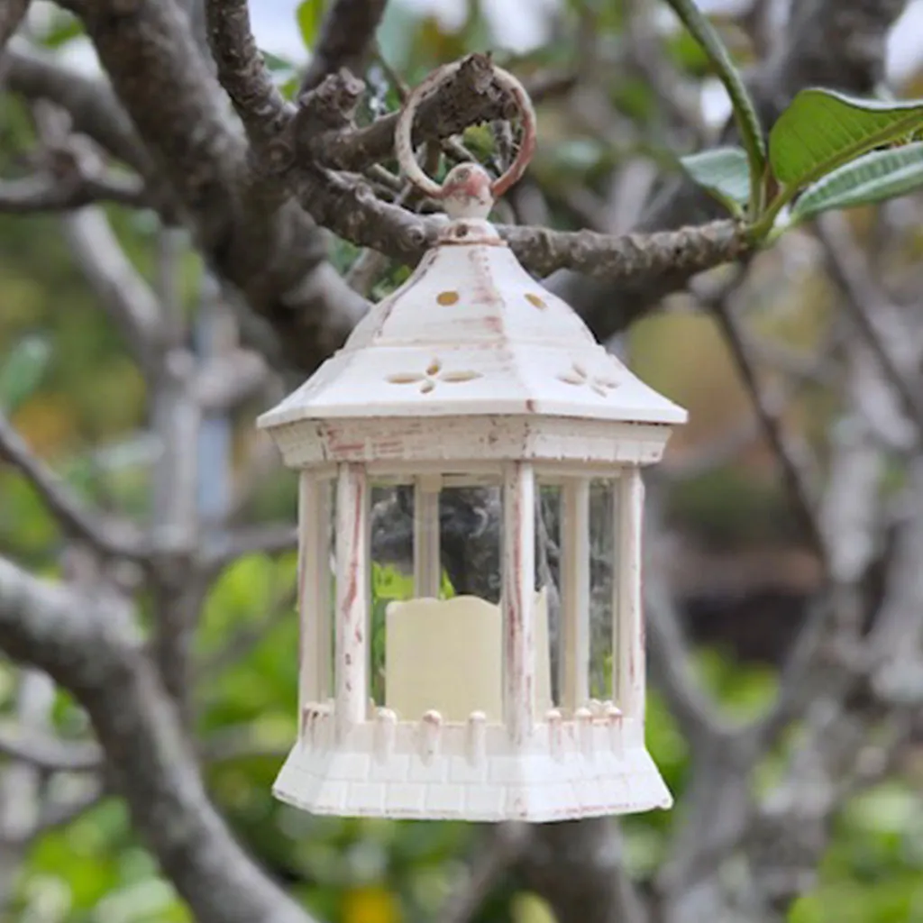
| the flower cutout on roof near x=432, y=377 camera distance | 53.9cm. |
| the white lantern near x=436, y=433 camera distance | 53.7cm. |
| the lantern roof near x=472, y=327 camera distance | 54.5cm. |
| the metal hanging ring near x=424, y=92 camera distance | 55.6cm. |
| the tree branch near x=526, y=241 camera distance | 59.6cm. |
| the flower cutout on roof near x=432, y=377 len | 1.9cm. |
